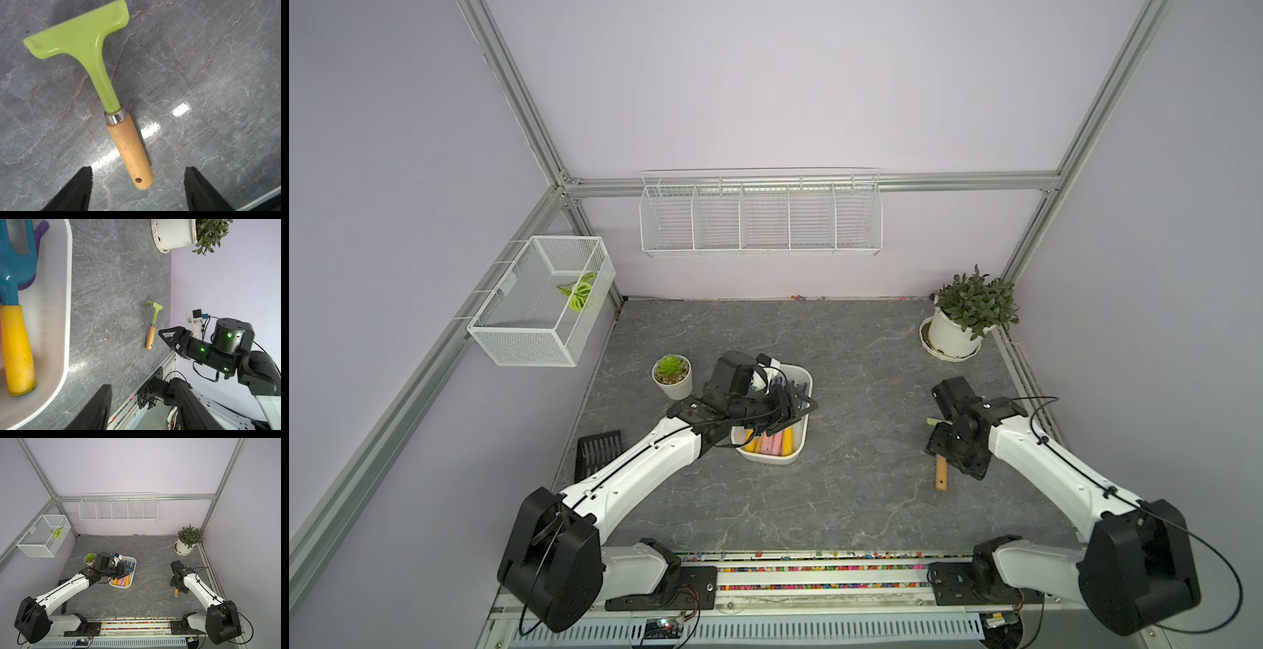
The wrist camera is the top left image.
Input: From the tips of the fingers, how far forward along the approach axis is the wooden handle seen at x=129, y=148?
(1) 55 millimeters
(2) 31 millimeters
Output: 2
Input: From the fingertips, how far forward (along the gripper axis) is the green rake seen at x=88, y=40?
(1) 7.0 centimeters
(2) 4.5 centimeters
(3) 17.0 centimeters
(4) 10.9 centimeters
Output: 2
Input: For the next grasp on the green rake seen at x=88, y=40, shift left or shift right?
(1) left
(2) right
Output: 1
